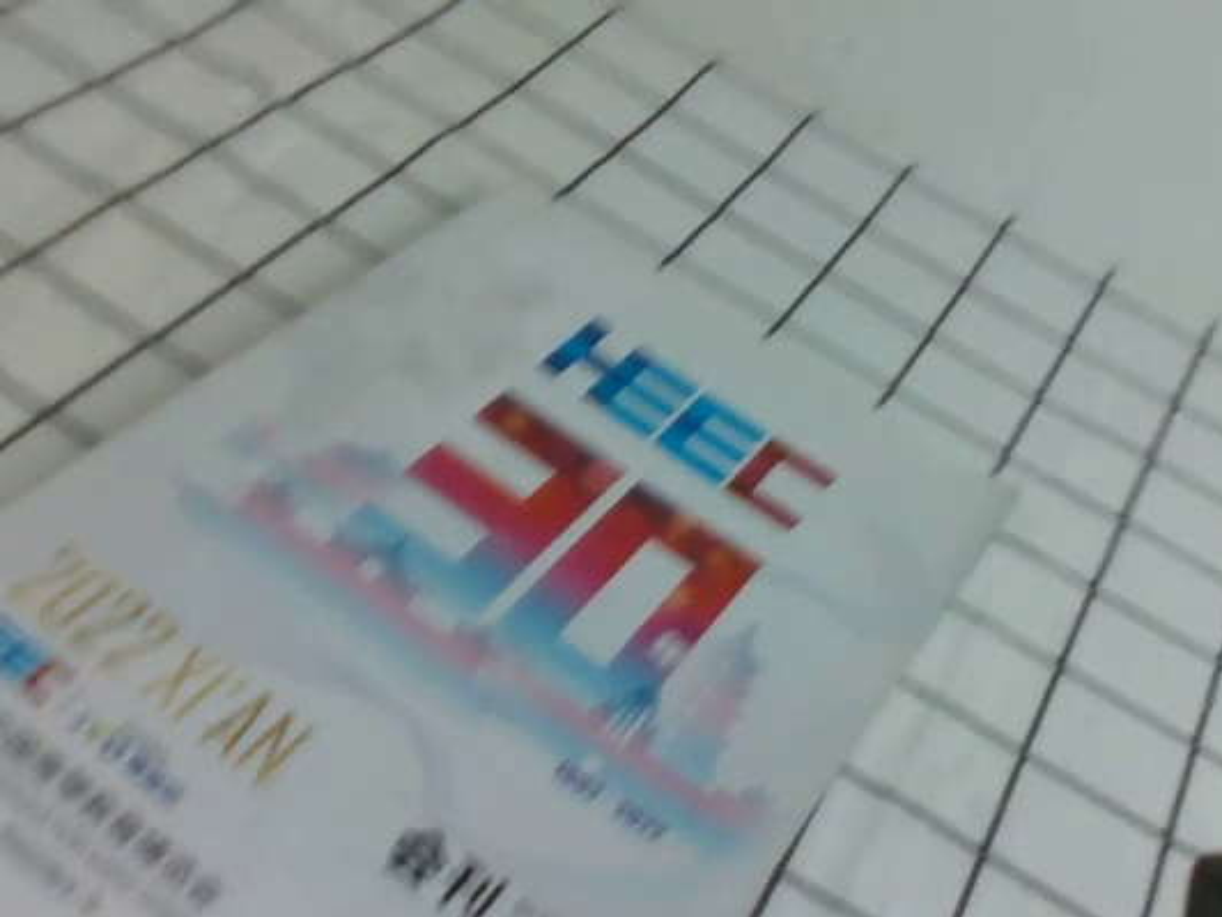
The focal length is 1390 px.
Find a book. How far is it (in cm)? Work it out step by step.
Location: (446, 660)
Edge pixels: (78, 462), (757, 892)
Apparent size = √((757 - 78)² + (892 - 462)²) = 804 px
Actual size ≈ 21.0 cm
Distance = focal length · actual size / apparent size = 1390 · 21.0 / 804 = 36.3 cm
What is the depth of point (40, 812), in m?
0.308
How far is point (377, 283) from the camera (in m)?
0.444
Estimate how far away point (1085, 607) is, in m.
0.466
